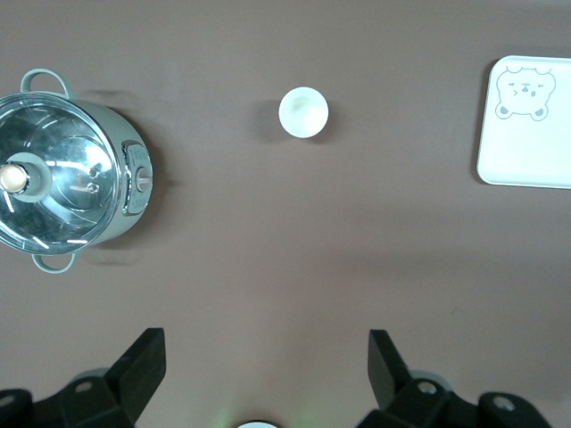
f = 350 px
Prompt: what depth is the spot at pixel x=188, y=238 at
Report lengths in cm.
Response: 65.9 cm

Prompt: Tell me the distance from the viewpoint to the spot at pixel x=296, y=43. Report lengths in cm.
Response: 60.1 cm

Prompt: What is the depth value of the spot at pixel x=364, y=216? Report lengths in cm.
Response: 64.6 cm

Prompt: What's the camera's distance to the spot at pixel x=478, y=226? Report lengths in cm.
Response: 64.5 cm

